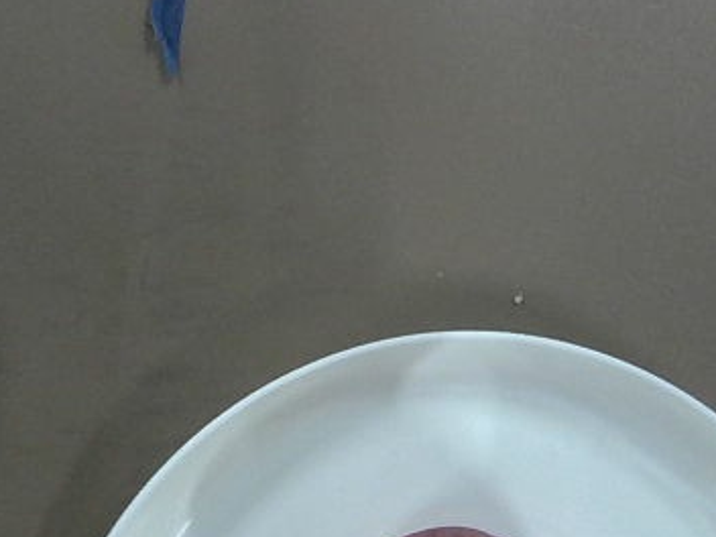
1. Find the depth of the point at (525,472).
22 cm or so.
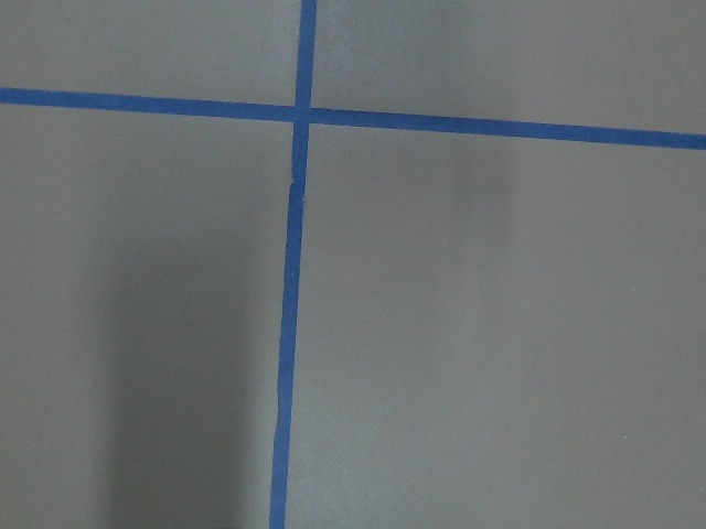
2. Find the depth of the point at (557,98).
34 cm or so.
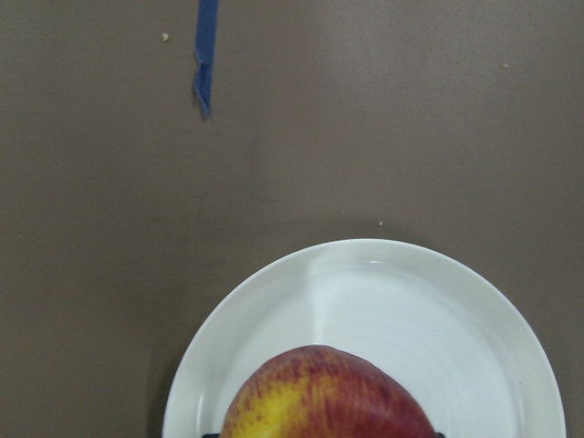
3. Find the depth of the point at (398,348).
21 cm or so.
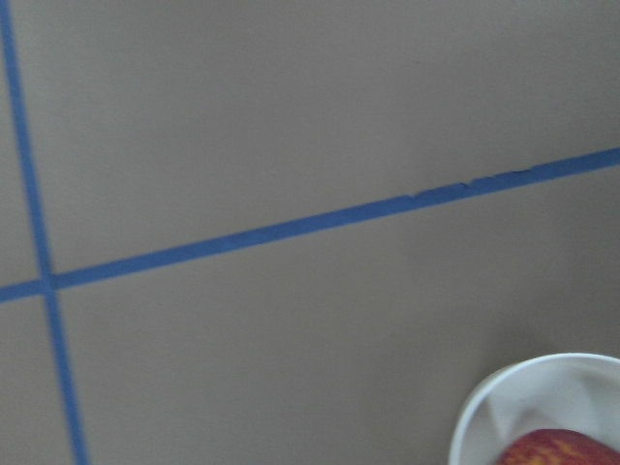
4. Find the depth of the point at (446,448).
25 cm or so.
